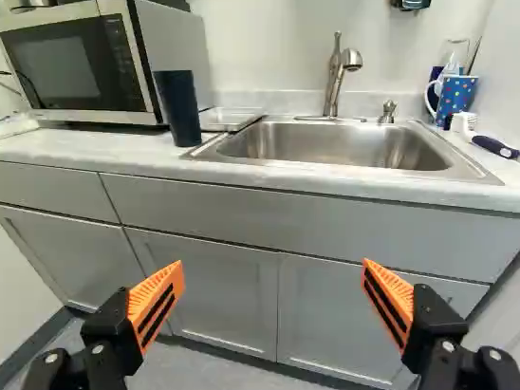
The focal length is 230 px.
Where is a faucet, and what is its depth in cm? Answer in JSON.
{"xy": [351, 60], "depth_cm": 56.6}
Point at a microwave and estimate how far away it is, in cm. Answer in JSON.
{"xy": [83, 59], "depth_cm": 59.9}
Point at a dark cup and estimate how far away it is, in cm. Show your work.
Pixel: (176, 83)
Endpoints: (164, 111), (197, 103)
Apparent span = √((197 - 164)² + (111 - 103)²) = 34 px
Physical span ≈ 8.1 cm
Distance from the camera = focal length × physical span / apparent span = 230 × 8.1 / 34 = 54.8 cm
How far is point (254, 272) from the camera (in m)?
0.60
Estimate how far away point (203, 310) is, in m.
0.78
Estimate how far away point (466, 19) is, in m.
0.67
